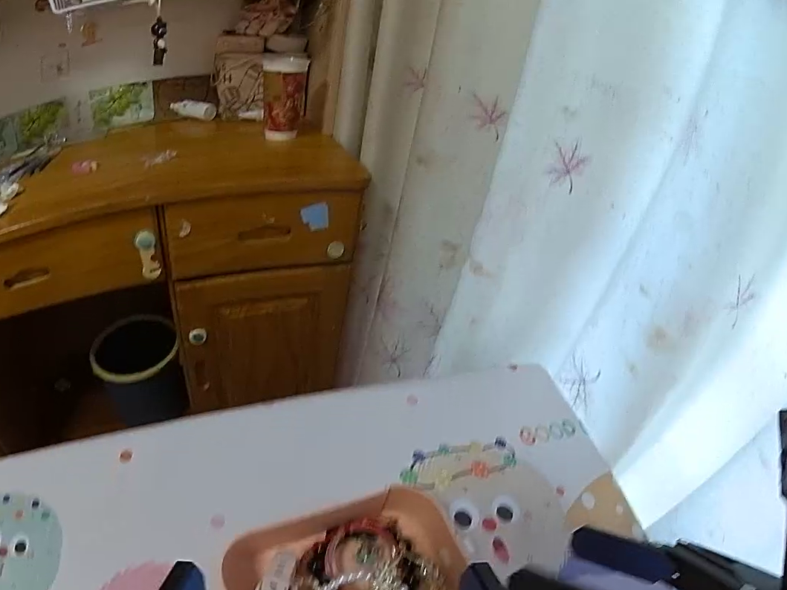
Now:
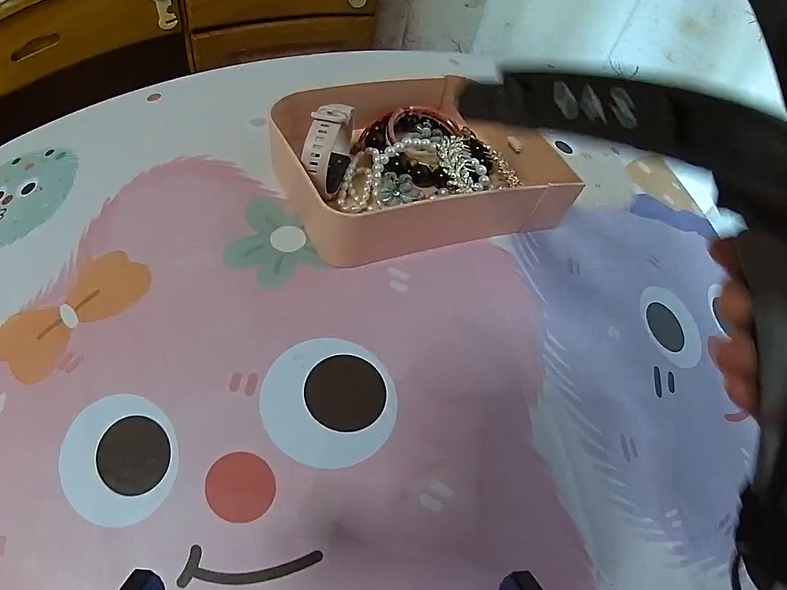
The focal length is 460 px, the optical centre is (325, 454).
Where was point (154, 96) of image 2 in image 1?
[126, 454]
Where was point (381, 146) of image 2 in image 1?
[321, 577]
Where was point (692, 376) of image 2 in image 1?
out of view
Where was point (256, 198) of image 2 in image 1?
out of view
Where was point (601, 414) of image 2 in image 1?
out of view
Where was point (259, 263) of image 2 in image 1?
out of view
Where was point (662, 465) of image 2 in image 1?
out of view
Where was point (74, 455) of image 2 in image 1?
out of view
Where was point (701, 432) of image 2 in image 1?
out of view
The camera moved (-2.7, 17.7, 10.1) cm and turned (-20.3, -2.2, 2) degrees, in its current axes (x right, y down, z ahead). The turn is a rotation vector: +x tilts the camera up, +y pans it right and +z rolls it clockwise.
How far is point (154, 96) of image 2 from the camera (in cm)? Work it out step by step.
In image 1: (126, 454)
Lens distortion: too large to triangulate
Depth by eye ≈ 28.9 cm
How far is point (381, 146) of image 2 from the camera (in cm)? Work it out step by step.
In image 1: (321, 577)
Lens distortion: too large to triangulate
Depth by eye ≈ 26.0 cm
